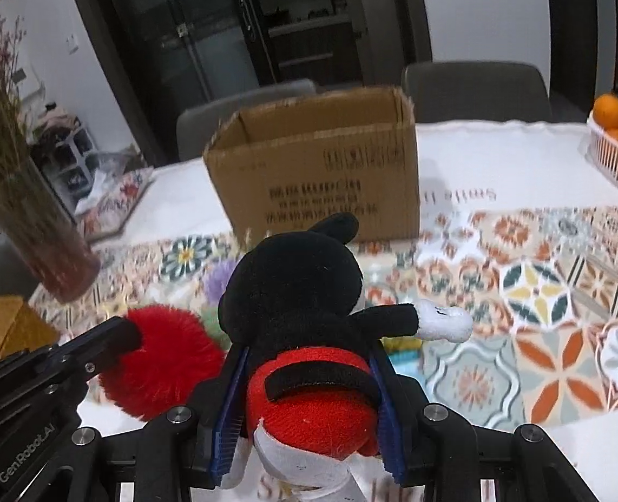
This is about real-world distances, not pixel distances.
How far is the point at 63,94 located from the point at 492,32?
2.249 metres

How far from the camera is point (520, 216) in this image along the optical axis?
384mm

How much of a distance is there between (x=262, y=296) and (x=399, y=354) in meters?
0.185

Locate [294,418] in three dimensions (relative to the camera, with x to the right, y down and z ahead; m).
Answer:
(-0.004, 0.042, 0.077)

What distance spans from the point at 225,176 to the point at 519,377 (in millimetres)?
366

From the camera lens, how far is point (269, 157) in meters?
0.337

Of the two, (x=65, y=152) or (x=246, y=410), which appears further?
(x=65, y=152)

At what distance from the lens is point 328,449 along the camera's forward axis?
2.96 inches

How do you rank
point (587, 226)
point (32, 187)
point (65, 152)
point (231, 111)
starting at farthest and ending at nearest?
point (65, 152), point (231, 111), point (32, 187), point (587, 226)

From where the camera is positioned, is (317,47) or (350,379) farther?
(317,47)

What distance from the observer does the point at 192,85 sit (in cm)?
152.1

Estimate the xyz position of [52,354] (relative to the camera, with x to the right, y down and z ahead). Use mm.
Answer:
(-130, 51, 127)

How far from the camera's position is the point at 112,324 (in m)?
0.151

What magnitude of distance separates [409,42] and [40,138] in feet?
6.492

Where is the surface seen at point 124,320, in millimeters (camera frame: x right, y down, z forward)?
(-99, 36, 156)

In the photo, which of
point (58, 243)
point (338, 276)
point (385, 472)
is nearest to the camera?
point (338, 276)

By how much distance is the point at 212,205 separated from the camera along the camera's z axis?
1.873 ft

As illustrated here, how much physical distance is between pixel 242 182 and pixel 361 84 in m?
3.136

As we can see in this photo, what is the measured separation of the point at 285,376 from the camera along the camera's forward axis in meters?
0.083

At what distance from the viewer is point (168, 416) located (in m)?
0.073

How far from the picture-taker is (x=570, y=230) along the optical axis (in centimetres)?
34.3

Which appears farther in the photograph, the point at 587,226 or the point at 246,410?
the point at 587,226

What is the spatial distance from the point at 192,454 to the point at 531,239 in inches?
16.72
